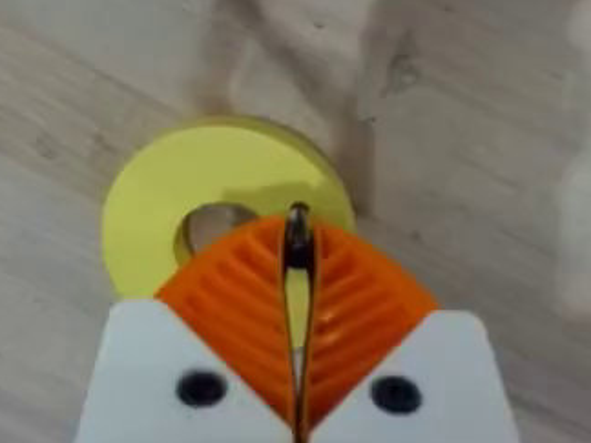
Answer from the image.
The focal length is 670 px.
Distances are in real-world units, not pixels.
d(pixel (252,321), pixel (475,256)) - 114 millimetres
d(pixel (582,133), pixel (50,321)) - 216 millimetres
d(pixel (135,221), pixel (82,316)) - 60 millimetres
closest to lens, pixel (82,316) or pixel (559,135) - Pixel (559,135)
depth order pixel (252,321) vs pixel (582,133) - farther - Pixel (582,133)
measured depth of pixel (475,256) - 248 millimetres
